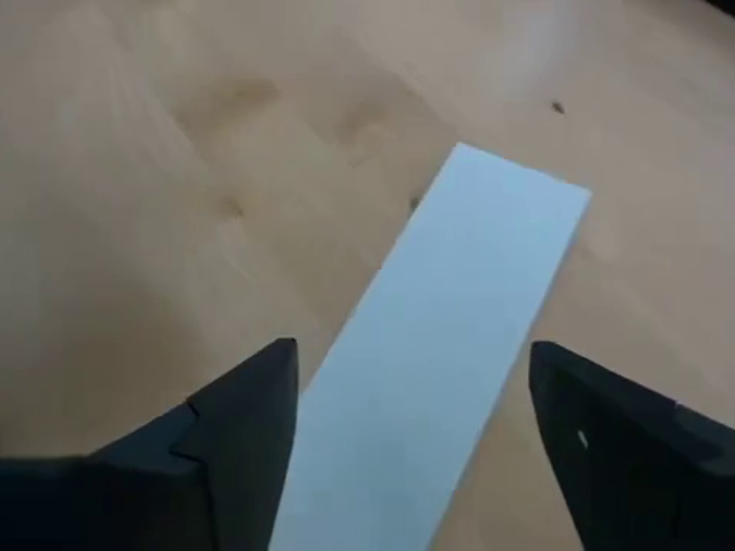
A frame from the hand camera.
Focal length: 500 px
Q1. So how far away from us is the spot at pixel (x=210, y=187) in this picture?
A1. 20.4 cm

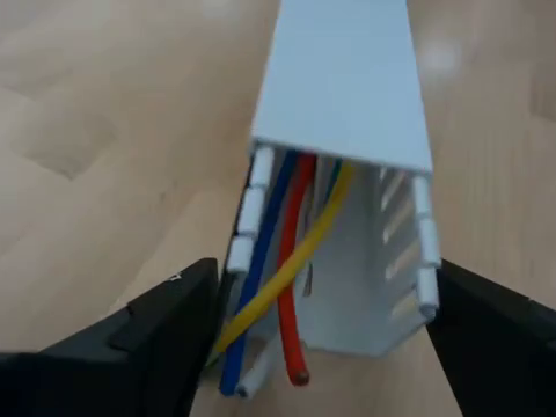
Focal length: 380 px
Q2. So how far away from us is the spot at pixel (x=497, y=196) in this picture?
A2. 17.1 cm

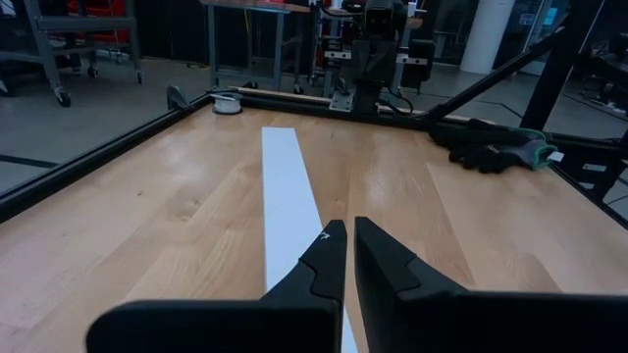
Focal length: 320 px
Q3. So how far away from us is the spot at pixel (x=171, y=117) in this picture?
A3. 61.1 cm

